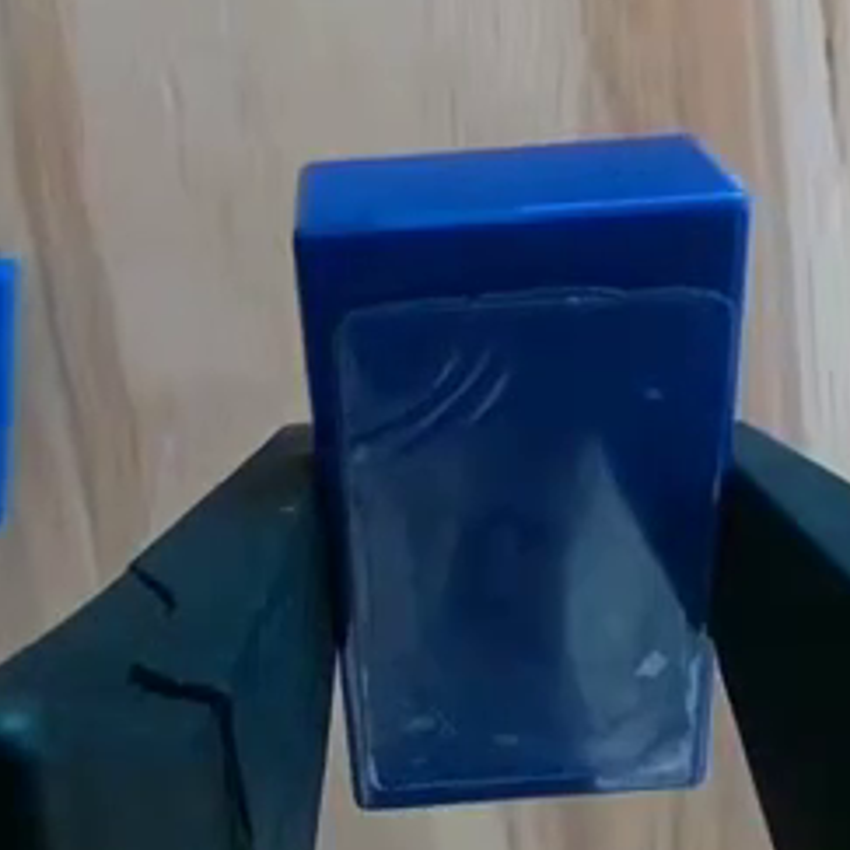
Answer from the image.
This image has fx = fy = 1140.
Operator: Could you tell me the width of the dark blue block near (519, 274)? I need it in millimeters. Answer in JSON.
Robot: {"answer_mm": 31}
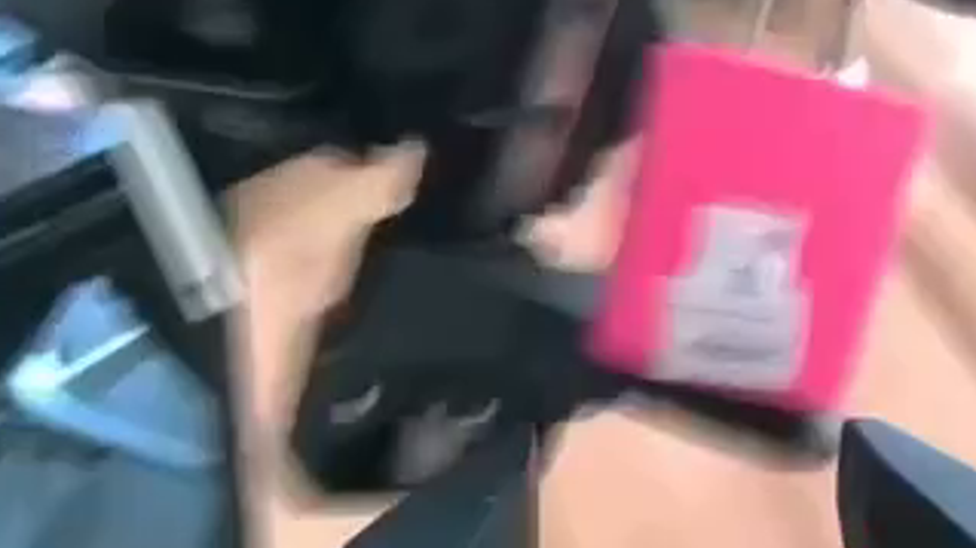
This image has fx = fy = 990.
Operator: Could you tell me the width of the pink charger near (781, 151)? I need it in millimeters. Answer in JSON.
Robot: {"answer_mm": 33}
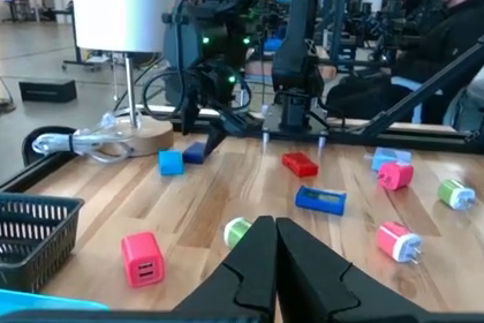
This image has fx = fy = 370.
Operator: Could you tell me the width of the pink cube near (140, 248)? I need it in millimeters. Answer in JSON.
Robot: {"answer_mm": 32}
